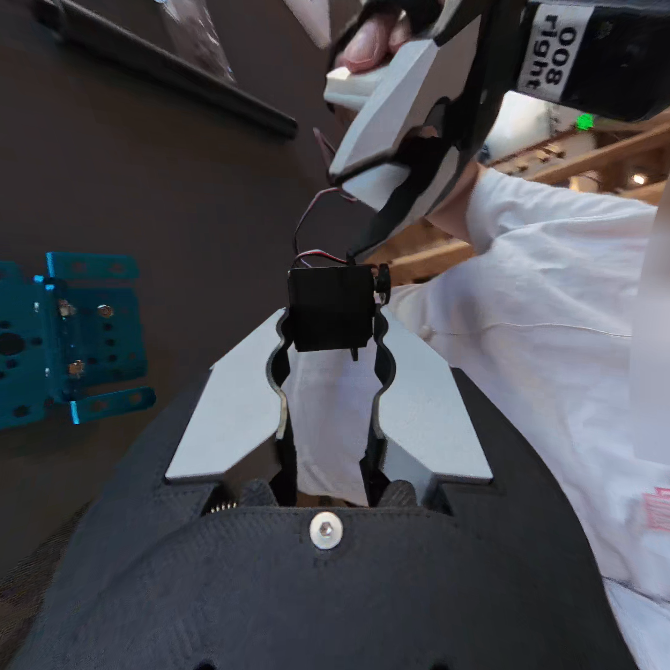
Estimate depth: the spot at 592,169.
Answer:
2.569 m from the camera.
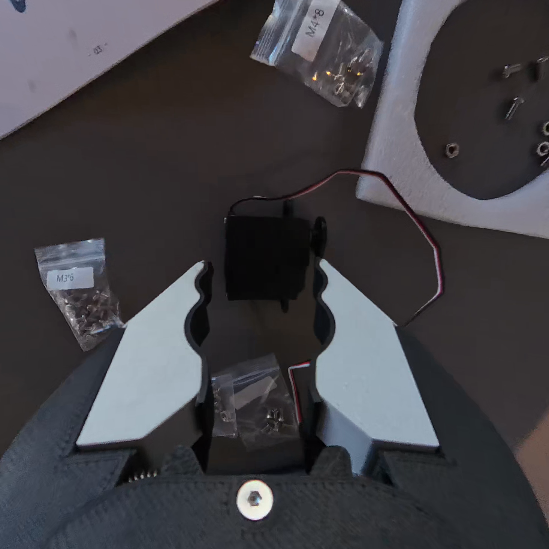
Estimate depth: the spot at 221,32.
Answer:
0.143 m from the camera.
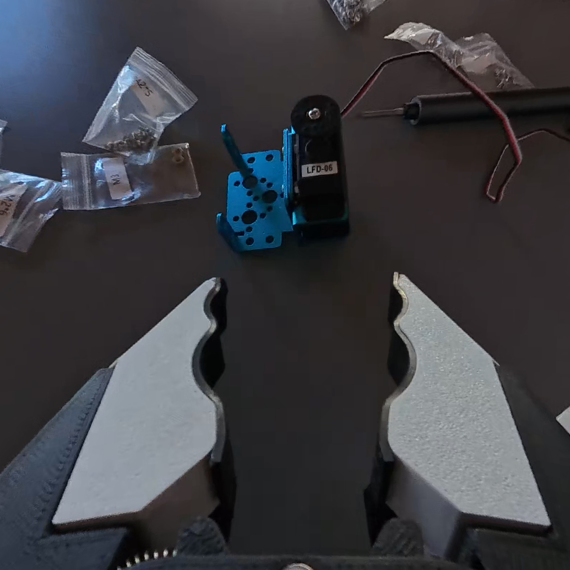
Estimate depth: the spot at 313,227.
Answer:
0.181 m from the camera.
